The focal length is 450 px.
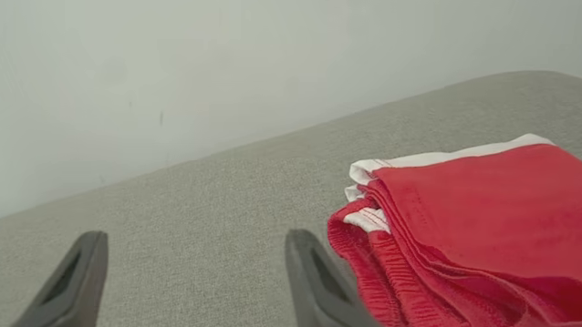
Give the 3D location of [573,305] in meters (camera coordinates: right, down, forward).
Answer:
(0.108, 0.055, 0.187)

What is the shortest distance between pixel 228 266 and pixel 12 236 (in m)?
0.244

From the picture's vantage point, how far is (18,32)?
49.6 centimetres

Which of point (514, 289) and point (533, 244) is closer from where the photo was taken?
point (514, 289)

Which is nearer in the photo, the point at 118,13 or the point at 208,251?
the point at 208,251

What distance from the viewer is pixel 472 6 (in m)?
0.586

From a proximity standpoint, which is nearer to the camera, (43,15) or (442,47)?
(43,15)

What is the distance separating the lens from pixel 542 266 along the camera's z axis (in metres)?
0.225

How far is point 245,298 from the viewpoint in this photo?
0.895 feet

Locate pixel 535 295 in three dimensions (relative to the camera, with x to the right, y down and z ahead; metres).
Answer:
(0.097, 0.053, 0.193)

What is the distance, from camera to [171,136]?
598mm

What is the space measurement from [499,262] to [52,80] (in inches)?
20.58

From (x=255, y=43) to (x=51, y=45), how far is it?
0.816 feet

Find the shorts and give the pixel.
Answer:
[540, 270]

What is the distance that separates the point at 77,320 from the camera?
0.074 meters

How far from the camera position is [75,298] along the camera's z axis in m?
0.076

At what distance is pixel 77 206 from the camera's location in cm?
41.5

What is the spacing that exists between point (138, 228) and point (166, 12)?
0.285m
